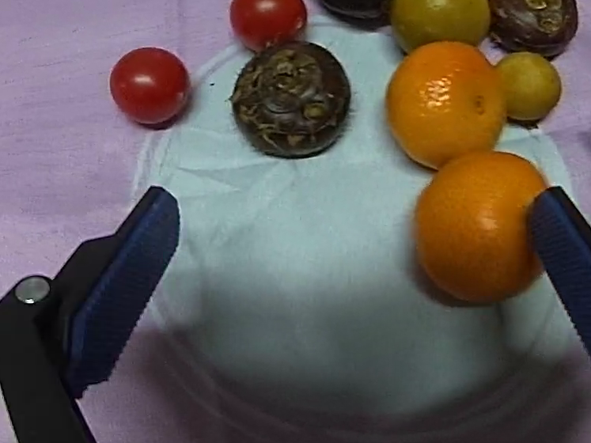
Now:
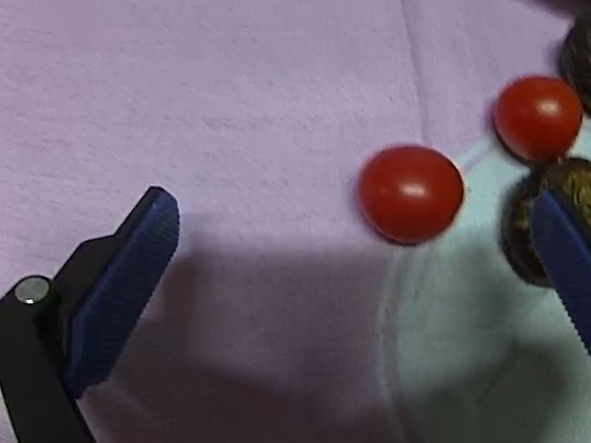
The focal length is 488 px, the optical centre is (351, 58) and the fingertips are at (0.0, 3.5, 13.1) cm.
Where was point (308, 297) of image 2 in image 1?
[85, 174]
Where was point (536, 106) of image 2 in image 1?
[256, 5]
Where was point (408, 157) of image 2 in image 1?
[139, 56]
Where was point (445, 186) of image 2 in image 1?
[171, 74]
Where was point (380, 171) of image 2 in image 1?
[120, 71]
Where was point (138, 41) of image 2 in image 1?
out of view
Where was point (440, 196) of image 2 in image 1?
[165, 82]
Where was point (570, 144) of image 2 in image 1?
[292, 33]
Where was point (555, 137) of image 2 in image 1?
[273, 28]
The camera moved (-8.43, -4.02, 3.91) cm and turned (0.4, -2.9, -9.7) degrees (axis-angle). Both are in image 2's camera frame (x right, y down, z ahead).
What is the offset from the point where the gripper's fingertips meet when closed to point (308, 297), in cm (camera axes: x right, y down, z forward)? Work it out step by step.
Match in image 1: (85, 174)
Lens distortion: too large to triangulate
Depth ≈ 12.4 cm
Right of the camera ≈ -1.2 cm
Down from the camera ≈ 6.7 cm
From the fingertips = (right, down, depth) - fingertips = (-1.2, 6.7, 12.4) - (0.0, 3.5, 13.1) = (-1.2, 3.2, -0.7) cm
Would the fingertips close on that exact spot? no
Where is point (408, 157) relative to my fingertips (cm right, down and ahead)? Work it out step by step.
Match in image 1: (139, 56)
Lens distortion: too large to triangulate
Depth ≈ 13.3 cm
Right of the camera = (x - centre x) * depth / focal length = (408 - 351) * 13.3 / 488 = 1.6 cm
Down from the camera = (y - centre y) * depth / focal length = (157 - 58) * 13.3 / 488 = 2.7 cm
From the fingertips = (right, down, depth) - fingertips = (1.6, 2.7, 13.3) - (0.0, 3.5, 13.1) = (1.6, -0.8, 0.2) cm
Would the fingertips close on that exact spot? yes
